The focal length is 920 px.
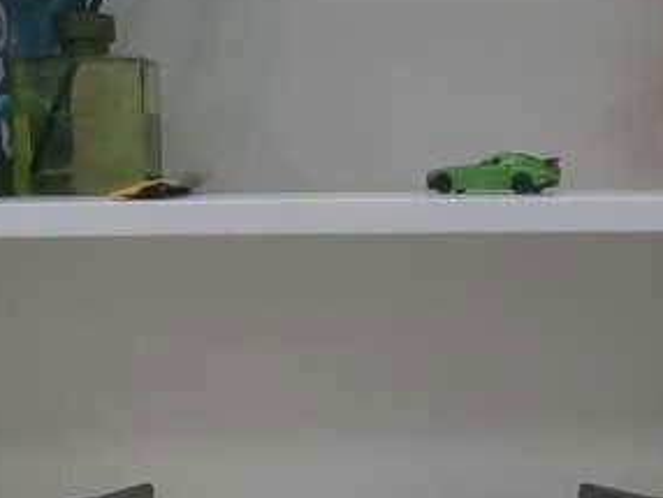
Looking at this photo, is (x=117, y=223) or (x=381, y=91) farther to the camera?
(x=381, y=91)

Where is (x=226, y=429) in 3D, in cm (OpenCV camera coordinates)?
(-8.6, 14.8, 73.7)

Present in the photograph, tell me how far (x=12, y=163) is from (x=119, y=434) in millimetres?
256

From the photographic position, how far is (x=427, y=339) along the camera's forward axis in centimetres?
73.4

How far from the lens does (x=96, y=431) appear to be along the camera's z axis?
2.412 ft

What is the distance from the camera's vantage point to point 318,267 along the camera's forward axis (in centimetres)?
72.6

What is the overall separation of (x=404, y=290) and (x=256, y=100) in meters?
0.19

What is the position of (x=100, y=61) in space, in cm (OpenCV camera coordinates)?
(-14.7, -12.0, 58.7)

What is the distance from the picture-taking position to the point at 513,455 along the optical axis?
74.5 centimetres

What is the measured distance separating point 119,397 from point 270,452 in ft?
0.43

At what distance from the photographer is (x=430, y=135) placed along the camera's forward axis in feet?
2.36

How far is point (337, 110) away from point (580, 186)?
20.2 cm

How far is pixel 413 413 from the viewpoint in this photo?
0.74 metres

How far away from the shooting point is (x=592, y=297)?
734mm

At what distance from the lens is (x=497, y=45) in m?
0.71

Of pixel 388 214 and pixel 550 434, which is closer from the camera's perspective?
pixel 388 214

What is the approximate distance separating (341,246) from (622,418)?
0.27m

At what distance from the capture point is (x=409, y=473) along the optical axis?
2.441ft

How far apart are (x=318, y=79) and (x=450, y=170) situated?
0.617ft

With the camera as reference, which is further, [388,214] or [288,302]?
[288,302]

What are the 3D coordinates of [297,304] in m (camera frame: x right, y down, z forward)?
(-0.027, 0.045, 0.729)
